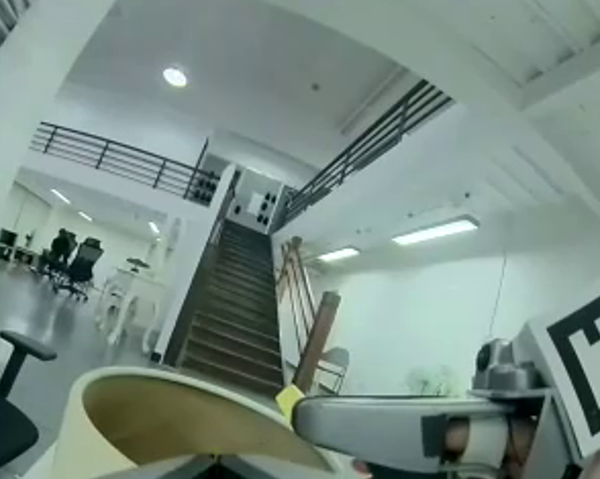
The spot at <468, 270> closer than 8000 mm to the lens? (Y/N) Y
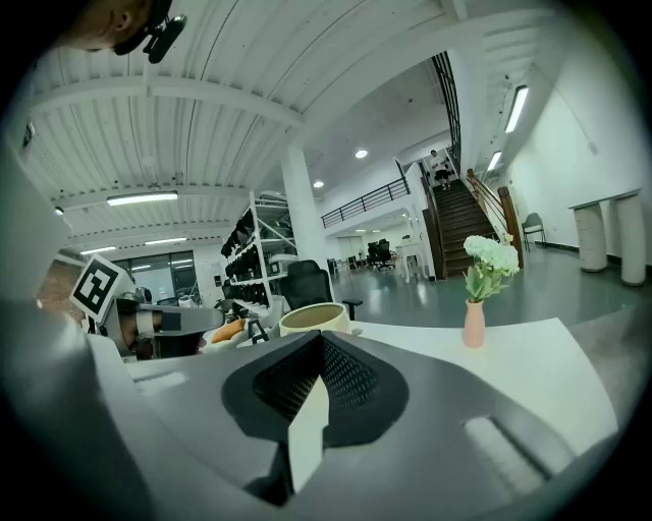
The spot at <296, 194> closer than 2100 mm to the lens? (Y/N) Y
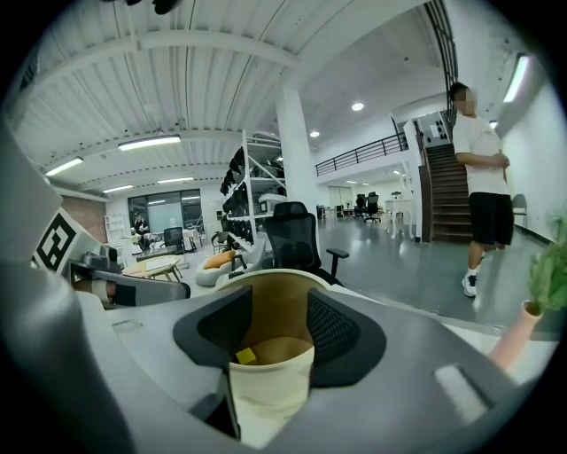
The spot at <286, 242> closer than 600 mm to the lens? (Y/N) N
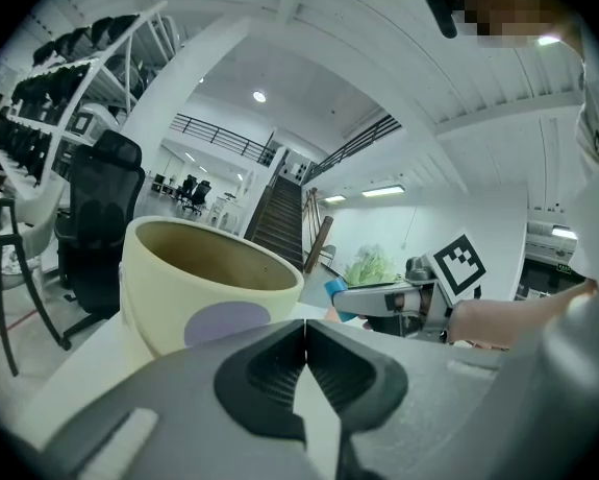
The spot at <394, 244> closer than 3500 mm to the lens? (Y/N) Y
